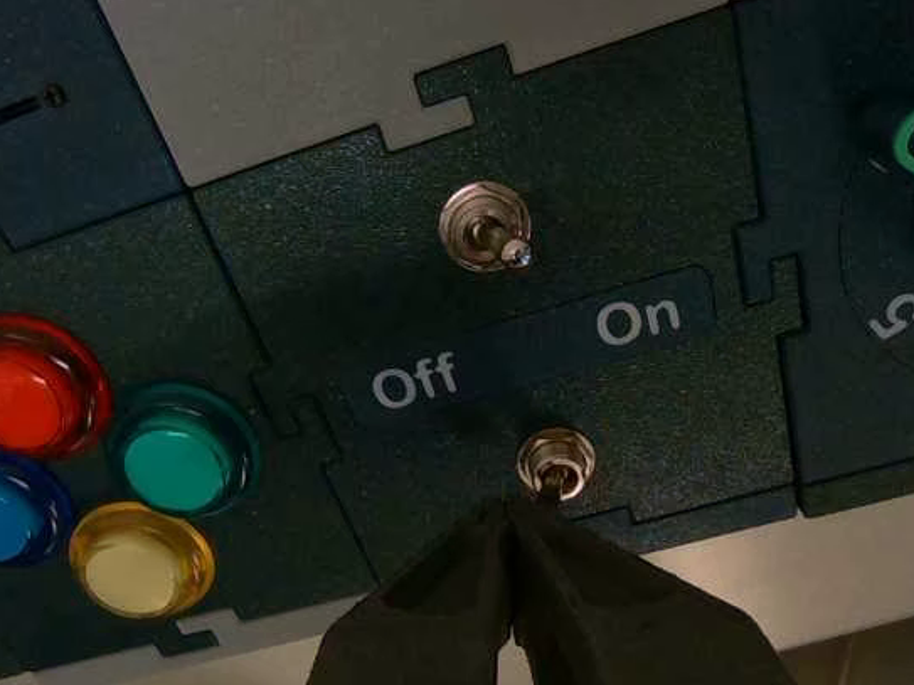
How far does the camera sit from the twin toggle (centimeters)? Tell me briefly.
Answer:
Close to 13.3 cm.
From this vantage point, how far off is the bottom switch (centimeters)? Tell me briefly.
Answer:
Approximately 15.5 cm.
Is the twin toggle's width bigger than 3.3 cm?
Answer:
No
